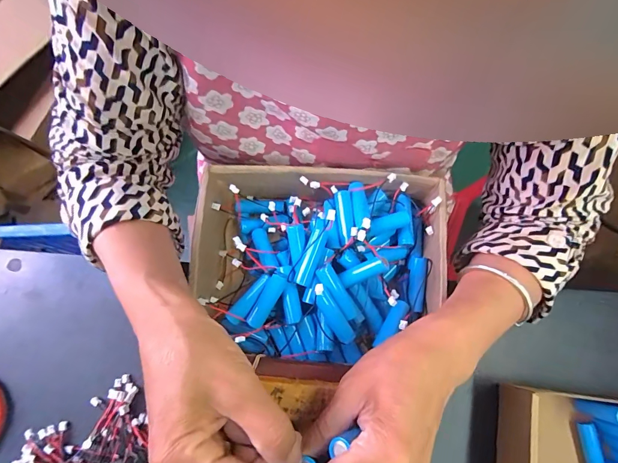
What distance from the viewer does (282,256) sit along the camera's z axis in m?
0.314

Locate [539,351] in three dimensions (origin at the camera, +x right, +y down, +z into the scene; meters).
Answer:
(0.249, 0.131, 0.376)

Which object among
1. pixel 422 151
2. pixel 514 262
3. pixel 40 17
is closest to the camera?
pixel 514 262

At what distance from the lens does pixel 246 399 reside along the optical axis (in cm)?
17.3

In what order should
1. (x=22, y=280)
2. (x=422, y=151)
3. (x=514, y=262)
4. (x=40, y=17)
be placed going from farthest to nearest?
(x=40, y=17)
(x=22, y=280)
(x=422, y=151)
(x=514, y=262)

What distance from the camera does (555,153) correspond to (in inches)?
10.11

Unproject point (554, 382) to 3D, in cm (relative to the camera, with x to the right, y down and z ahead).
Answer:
(25.1, 15.5, 35.3)

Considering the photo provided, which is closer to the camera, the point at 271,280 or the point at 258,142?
the point at 271,280

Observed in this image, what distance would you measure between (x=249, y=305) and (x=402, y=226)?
15.0 cm

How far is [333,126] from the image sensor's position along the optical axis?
0.875 ft

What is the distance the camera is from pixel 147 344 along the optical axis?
182 millimetres

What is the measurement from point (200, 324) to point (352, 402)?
9.8cm

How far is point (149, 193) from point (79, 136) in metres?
0.066

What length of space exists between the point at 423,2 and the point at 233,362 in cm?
23.4

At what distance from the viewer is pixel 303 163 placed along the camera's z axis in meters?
0.335

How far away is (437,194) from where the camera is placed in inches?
12.25

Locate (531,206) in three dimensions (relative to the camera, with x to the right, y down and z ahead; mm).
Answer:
(180, -19, 289)

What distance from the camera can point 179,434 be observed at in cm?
16.1

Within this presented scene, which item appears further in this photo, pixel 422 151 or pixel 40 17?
pixel 40 17

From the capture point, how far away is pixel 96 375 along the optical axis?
326mm

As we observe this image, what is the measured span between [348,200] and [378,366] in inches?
6.02

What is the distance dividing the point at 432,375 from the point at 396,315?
102 millimetres

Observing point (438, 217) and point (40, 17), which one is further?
point (40, 17)
